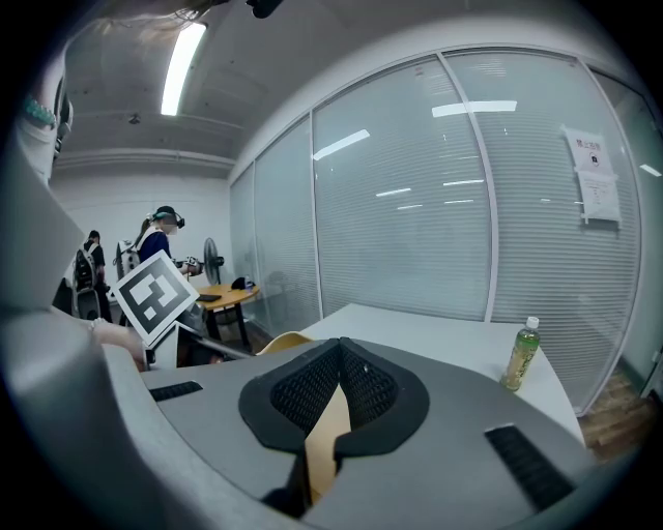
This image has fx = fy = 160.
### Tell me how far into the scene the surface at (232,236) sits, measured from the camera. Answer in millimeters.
roughly 2423mm

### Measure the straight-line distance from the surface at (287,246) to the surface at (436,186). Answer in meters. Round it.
roughly 1.23m

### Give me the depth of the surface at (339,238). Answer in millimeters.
roughly 1045mm

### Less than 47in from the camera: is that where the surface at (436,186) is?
yep

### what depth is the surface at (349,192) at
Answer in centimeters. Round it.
roughly 95cm

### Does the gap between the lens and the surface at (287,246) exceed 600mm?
yep

